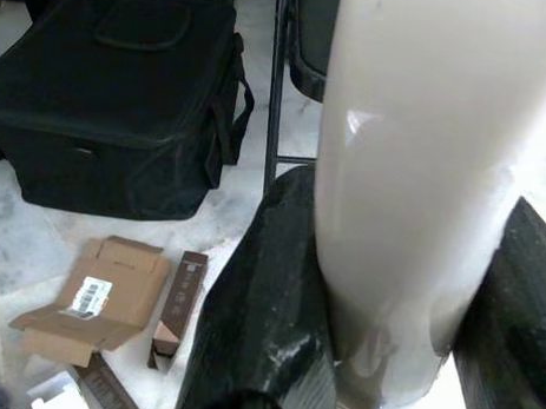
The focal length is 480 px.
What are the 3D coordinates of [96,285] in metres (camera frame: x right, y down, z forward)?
(-0.299, 0.138, 0.843)

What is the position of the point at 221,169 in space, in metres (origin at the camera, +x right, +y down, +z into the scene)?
(-0.106, -0.074, 1.001)

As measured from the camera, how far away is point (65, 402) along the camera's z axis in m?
0.69

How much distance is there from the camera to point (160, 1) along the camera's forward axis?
3.168 feet

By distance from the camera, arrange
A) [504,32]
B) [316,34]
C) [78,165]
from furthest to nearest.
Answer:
[78,165], [316,34], [504,32]

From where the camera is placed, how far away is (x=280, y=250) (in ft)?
0.20

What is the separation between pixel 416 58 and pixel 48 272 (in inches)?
36.04

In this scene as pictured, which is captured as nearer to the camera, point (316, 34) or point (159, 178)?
point (316, 34)

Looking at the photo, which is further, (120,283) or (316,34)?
(120,283)

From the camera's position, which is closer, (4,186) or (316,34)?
(316,34)

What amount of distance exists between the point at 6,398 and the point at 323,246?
840 mm

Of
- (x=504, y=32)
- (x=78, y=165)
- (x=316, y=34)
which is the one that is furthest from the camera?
(x=78, y=165)

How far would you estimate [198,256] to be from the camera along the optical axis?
2.792 feet

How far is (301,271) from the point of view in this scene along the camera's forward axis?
5.8 cm

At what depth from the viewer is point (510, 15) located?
0.186 feet

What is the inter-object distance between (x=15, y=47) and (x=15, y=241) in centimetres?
34.5

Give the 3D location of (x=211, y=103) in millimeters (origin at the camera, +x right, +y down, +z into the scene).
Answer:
(-106, -178, 842)

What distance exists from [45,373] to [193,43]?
60.6 cm

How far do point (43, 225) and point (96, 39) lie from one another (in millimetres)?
358

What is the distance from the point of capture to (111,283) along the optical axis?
84.5 cm

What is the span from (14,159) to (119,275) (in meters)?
0.27

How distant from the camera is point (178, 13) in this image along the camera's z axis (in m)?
0.94

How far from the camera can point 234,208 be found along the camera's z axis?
3.166 feet
